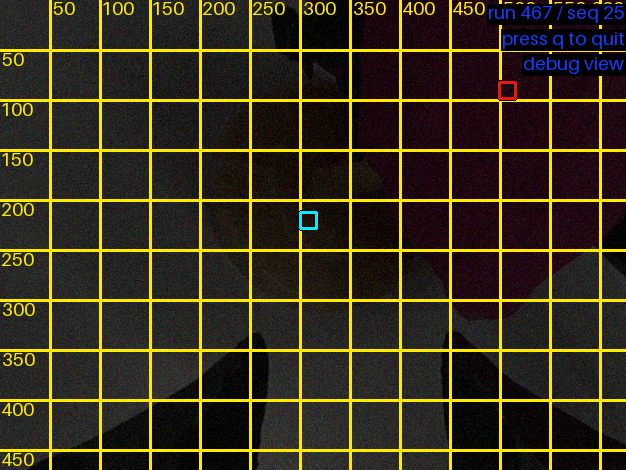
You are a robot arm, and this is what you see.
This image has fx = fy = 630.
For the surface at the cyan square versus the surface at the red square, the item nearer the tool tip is the surface at the red square.
